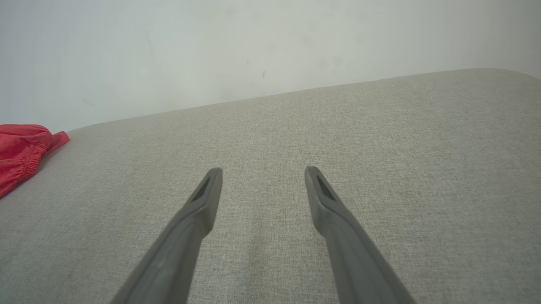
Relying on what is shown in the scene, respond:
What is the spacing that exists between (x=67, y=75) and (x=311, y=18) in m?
0.716

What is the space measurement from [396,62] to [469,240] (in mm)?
474

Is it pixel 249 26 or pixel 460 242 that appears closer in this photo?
pixel 460 242

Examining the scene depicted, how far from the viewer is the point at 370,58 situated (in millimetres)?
476

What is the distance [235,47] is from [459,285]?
1.846 ft

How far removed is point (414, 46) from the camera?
1.468 ft

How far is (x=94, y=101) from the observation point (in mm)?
636

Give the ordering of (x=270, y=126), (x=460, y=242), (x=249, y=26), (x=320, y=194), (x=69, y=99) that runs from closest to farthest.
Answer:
(x=320, y=194), (x=460, y=242), (x=270, y=126), (x=249, y=26), (x=69, y=99)

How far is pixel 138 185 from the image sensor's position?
244mm

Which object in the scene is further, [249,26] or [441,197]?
[249,26]

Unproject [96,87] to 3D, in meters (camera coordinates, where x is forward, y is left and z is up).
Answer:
(0.604, 0.530, 0.245)

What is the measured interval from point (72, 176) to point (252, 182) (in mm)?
286

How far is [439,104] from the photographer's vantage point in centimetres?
25.2

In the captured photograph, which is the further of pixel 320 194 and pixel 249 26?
pixel 249 26

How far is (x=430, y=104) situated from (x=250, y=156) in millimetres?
235

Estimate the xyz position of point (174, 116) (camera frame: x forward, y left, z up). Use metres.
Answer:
(0.403, 0.190, 0.101)

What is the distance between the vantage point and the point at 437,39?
0.432m

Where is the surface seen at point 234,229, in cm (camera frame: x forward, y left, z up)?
(17.6, 3.1, -5.3)

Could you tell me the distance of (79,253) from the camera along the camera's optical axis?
0.193 metres

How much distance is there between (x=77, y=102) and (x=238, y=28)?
592 millimetres

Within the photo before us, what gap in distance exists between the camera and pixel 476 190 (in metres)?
0.159

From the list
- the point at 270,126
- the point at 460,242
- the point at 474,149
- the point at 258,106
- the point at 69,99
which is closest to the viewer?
the point at 460,242

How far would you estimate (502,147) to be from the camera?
185mm
